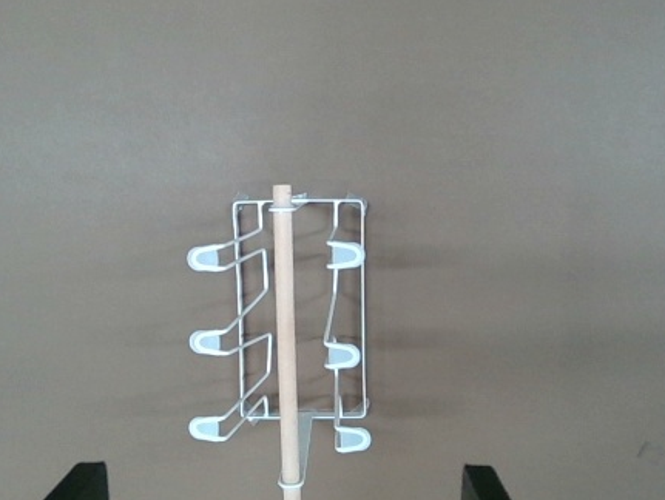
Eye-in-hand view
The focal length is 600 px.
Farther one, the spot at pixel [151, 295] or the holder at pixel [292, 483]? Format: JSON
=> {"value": "spot at pixel [151, 295]"}
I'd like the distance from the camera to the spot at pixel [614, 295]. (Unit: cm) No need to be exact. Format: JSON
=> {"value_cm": 62}
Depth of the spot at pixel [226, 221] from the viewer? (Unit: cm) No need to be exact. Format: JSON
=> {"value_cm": 62}
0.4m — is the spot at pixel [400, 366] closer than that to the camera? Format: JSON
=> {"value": false}
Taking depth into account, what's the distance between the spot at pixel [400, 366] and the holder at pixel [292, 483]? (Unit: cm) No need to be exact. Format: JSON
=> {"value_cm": 21}
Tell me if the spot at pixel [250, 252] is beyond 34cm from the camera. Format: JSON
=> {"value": true}
